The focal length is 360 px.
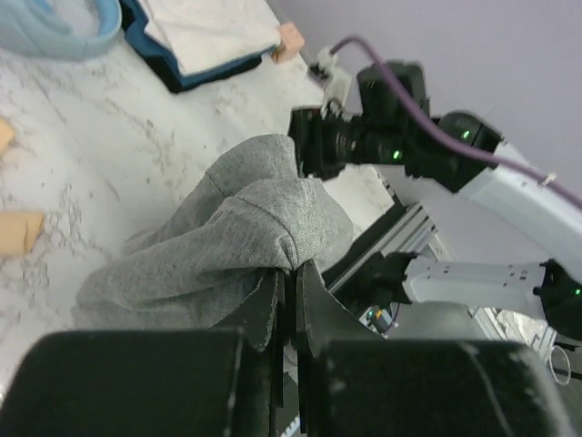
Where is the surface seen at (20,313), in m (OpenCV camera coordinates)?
(-0.344, 0.117, 0.439)

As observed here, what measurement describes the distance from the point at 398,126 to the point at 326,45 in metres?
0.534

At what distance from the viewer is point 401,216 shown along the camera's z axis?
0.862 metres

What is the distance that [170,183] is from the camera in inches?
22.91

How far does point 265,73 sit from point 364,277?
465 millimetres

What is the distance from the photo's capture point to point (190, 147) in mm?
616

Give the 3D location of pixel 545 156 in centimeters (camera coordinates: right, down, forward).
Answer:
(46.0, -11.7, 65.2)

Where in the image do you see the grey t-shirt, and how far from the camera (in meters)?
(236, 237), 0.133 meters

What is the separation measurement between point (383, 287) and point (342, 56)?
1.764 feet

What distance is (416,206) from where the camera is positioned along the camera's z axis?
2.913 ft

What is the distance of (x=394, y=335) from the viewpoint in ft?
2.429

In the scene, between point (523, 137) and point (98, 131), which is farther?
point (523, 137)

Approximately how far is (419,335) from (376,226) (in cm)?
25.7

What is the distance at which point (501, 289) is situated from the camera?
1.561 feet

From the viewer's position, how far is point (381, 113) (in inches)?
15.58

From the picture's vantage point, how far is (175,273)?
145mm

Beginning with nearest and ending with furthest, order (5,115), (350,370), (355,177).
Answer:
(350,370)
(5,115)
(355,177)

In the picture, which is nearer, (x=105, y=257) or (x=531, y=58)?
(x=105, y=257)
